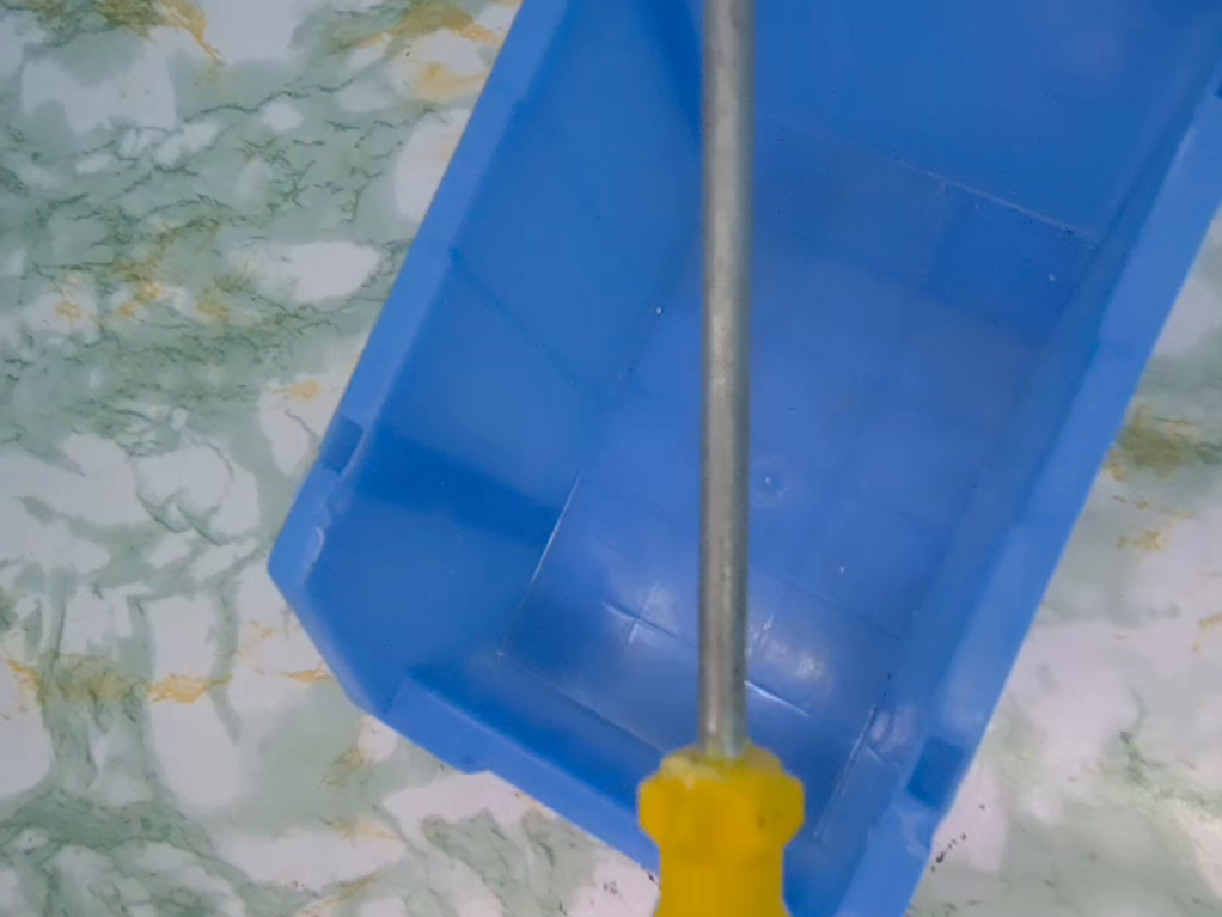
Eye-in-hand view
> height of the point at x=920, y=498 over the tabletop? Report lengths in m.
Around 0.000m
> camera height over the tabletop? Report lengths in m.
Around 0.273m
